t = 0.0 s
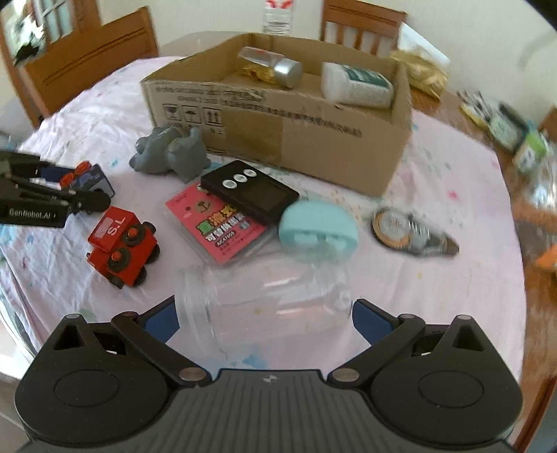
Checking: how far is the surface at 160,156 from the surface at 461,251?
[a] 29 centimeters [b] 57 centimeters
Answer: [a] 29 centimeters
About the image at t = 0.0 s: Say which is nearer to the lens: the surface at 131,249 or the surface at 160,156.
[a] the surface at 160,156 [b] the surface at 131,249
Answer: [b] the surface at 131,249
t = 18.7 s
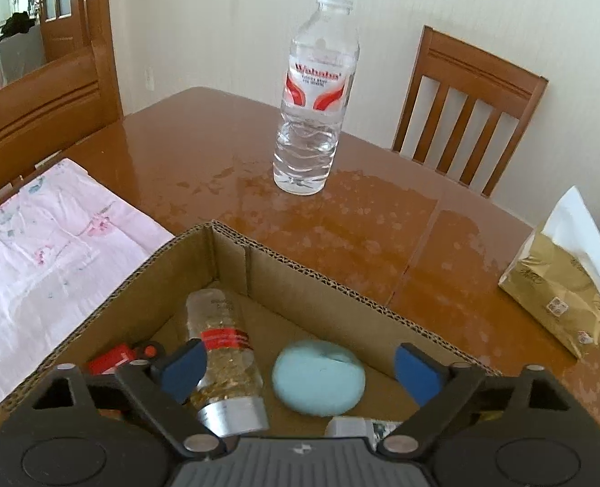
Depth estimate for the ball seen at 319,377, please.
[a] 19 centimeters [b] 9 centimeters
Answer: [a] 19 centimeters
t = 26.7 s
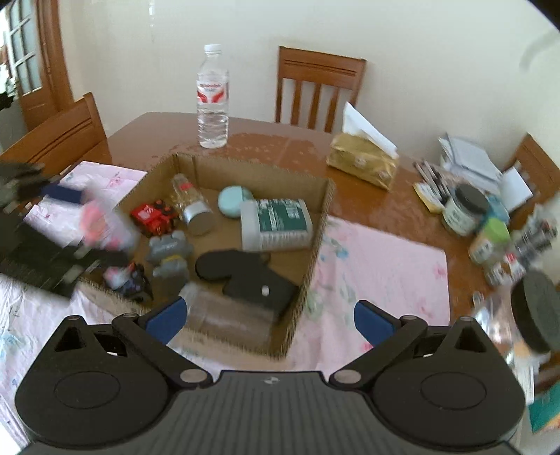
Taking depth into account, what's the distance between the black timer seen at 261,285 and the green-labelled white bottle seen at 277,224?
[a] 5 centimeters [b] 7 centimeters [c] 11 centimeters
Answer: [b] 7 centimeters
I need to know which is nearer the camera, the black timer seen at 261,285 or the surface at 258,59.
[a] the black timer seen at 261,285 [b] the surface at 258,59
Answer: [a] the black timer seen at 261,285
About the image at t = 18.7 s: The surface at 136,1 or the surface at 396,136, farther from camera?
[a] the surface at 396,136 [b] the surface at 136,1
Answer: [b] the surface at 136,1
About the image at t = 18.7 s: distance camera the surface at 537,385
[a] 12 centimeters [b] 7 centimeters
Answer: [b] 7 centimeters
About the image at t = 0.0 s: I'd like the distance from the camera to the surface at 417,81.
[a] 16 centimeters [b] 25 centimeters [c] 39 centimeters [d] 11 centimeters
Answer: [c] 39 centimeters
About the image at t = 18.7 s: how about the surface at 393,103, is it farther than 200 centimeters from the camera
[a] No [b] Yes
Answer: [a] No
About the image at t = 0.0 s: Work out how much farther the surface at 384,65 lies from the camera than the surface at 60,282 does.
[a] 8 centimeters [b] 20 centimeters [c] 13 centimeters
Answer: [c] 13 centimeters
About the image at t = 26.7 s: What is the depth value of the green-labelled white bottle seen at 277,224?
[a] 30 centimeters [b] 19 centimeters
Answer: [a] 30 centimeters
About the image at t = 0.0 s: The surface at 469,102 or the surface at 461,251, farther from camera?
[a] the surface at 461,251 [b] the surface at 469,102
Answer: [b] the surface at 469,102
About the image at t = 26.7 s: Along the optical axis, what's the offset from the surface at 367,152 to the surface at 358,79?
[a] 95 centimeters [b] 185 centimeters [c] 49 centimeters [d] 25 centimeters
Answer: [c] 49 centimeters
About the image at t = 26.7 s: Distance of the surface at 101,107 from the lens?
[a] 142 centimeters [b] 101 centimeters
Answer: [a] 142 centimeters
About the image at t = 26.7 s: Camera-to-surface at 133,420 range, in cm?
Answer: 4 centimeters.
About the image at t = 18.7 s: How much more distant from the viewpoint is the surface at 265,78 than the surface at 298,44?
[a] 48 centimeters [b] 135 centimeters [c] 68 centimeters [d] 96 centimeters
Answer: [d] 96 centimeters
